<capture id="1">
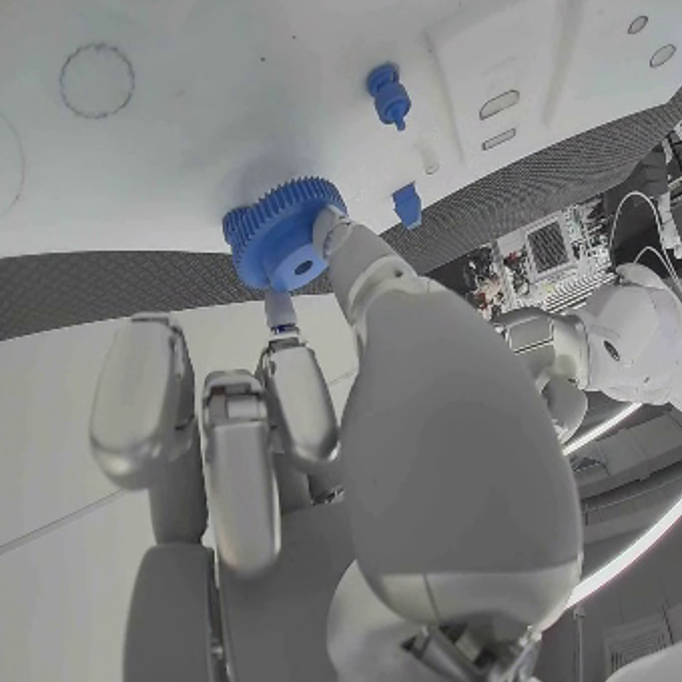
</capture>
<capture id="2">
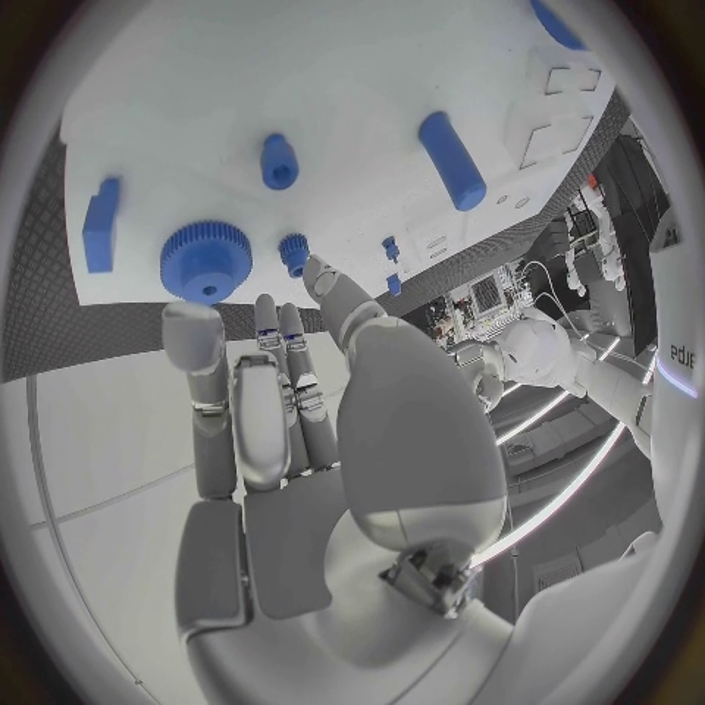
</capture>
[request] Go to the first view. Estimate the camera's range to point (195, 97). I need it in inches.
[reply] About 2.8 inches from the camera.
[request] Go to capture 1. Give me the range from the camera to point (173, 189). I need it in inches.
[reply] 4.3 inches from the camera.
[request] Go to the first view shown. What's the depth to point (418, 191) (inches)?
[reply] I'd say 8.4 inches.
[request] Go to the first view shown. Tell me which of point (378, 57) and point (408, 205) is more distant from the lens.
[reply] That's point (408, 205).
